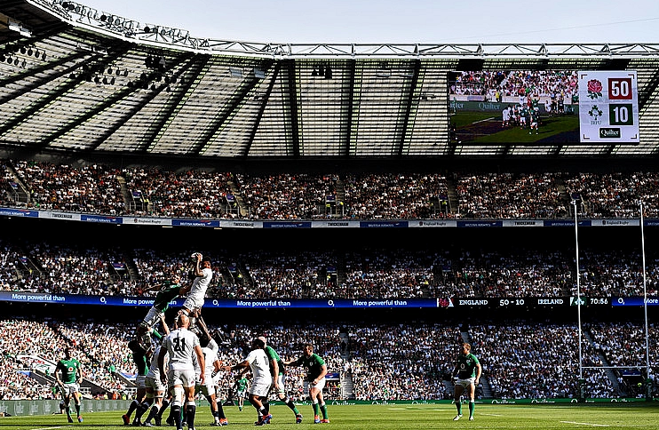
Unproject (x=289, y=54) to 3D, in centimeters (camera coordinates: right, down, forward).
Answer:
(-246, -1000, 5442)

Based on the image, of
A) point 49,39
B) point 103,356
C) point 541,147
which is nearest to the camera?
point 49,39

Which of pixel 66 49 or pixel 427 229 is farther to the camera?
pixel 427 229

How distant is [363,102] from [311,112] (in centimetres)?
392

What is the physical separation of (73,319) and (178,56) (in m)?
21.1

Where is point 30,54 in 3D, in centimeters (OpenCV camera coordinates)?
(-1604, -860, 4679)

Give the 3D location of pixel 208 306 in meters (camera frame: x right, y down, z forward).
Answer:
(-8.72, 6.61, 62.71)

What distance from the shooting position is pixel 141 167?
223ft

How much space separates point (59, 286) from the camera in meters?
59.4

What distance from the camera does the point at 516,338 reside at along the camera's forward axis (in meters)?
62.7

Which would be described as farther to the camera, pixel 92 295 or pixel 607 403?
pixel 92 295

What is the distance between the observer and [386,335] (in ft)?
207

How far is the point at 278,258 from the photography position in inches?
2635

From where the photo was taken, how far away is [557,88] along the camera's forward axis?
57317 millimetres

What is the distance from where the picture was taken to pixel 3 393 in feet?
154

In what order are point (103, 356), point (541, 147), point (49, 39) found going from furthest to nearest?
point (541, 147)
point (103, 356)
point (49, 39)

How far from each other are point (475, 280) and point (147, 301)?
2395cm

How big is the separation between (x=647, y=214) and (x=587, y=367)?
15234 mm

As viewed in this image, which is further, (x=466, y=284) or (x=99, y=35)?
(x=466, y=284)

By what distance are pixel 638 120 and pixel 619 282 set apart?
14.3m

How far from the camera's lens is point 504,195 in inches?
2689

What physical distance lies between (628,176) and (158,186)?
37058mm

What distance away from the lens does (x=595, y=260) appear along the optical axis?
6699cm
